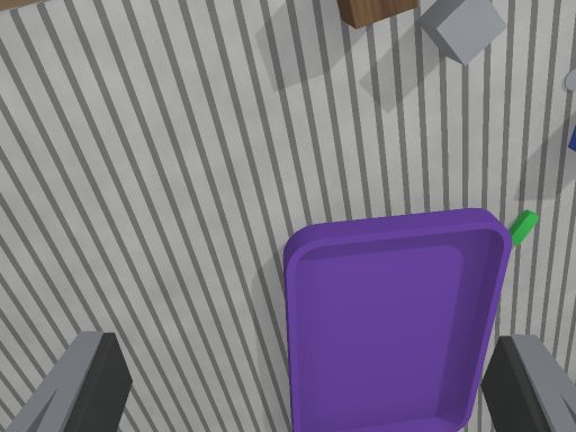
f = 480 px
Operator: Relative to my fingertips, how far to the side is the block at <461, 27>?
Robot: Right by 11.1 cm.
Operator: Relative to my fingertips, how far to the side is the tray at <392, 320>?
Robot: Right by 10.2 cm.
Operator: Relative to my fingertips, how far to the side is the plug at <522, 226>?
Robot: Right by 21.8 cm.
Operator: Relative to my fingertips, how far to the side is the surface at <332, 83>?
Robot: Right by 2.4 cm.
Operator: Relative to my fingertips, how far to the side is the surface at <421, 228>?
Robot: Right by 11.0 cm.
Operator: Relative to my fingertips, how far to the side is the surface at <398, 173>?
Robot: Right by 8.8 cm.
